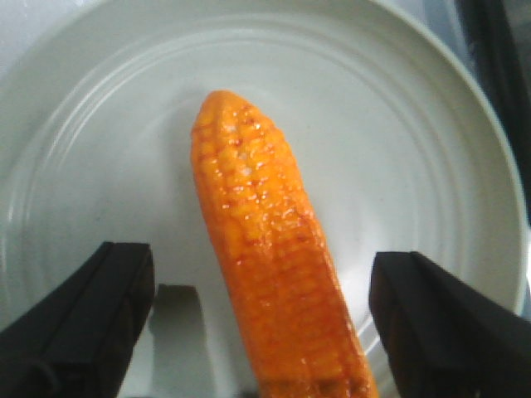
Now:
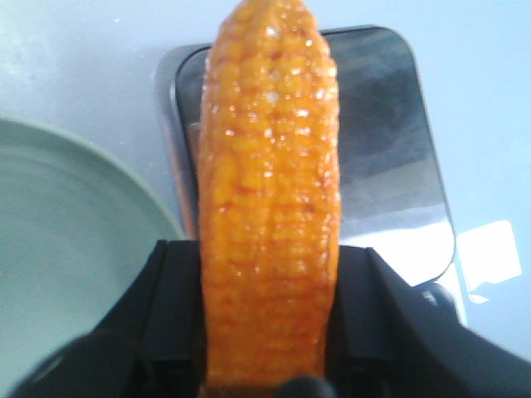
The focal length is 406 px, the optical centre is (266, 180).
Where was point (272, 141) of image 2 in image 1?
moved
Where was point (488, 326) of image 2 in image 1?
out of view
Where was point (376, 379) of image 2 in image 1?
on the gripper
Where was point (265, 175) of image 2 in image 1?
moved
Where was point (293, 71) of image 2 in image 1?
moved
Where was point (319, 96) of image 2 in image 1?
moved
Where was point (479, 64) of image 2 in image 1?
out of view
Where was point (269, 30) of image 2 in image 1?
moved
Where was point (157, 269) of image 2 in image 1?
on the gripper
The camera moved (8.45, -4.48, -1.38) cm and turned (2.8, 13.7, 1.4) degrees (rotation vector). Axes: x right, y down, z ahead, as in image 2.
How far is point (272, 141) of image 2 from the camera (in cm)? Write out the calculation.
Match in image 1: it moved, so can't triangulate
Depth ≈ 8.6 cm
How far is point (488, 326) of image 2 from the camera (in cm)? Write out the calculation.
Match in image 1: out of view, so can't triangulate
Depth ≈ 28.2 cm
